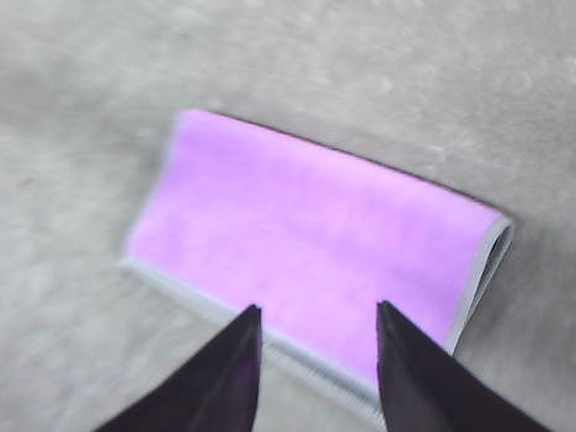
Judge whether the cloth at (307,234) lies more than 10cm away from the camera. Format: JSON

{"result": true}

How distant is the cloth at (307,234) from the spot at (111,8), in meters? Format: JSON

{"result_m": 0.314}

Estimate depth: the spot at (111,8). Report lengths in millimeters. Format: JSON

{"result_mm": 504}

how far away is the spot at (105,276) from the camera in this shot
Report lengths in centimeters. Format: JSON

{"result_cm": 39.4}

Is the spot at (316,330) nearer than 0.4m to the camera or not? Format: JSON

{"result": true}

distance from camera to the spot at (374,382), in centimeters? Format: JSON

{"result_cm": 28.0}

